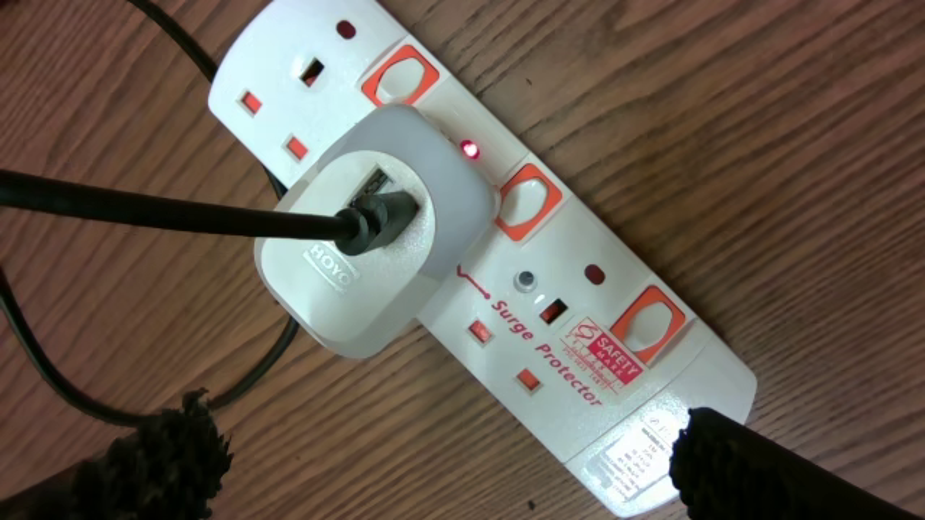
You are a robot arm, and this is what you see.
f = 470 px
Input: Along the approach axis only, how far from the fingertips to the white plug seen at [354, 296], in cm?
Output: Approximately 3.4 cm.
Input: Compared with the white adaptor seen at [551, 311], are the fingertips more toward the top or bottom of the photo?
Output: Bottom.
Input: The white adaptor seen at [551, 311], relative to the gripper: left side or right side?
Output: Right.
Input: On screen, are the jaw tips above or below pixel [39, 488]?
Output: Above.
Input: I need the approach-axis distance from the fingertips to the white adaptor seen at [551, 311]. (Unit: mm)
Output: Approximately 54 mm.
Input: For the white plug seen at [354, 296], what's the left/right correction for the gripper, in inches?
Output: Left 1.1 in.
